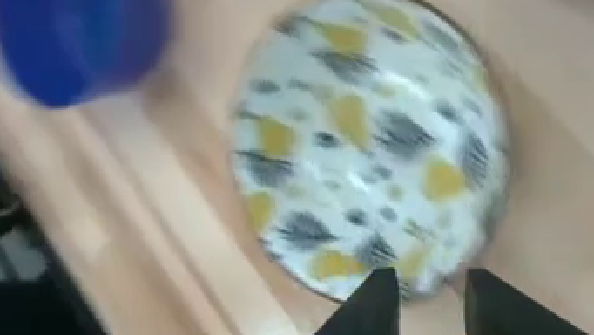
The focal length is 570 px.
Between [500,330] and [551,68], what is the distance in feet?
0.52

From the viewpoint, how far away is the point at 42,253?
43.7cm

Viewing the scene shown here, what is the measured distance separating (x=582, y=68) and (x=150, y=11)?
230 mm

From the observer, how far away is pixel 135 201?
0.37 m

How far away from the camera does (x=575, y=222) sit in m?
0.20

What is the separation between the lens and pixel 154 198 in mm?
357

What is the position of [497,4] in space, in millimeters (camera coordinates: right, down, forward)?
(79, -64, 217)

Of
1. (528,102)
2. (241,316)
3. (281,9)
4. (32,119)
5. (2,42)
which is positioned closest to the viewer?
(528,102)

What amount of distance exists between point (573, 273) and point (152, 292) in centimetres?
25.6

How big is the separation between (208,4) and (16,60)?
5.74 inches

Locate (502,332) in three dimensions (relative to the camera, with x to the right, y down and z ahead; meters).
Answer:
(0.030, 0.024, 0.078)

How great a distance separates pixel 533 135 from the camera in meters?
0.21

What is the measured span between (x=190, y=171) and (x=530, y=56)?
0.656 feet

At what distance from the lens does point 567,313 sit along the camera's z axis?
0.21 meters

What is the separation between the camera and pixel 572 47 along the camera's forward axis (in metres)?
0.20

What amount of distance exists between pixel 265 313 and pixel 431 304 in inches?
3.99

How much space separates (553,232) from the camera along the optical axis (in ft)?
0.69

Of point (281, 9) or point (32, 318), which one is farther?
point (32, 318)

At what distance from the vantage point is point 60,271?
427 mm

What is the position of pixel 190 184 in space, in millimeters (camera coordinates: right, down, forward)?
(-59, 10, 337)

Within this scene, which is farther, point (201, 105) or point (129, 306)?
point (129, 306)

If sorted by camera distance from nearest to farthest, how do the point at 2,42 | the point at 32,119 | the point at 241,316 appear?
the point at 241,316
the point at 2,42
the point at 32,119

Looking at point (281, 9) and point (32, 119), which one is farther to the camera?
point (32, 119)
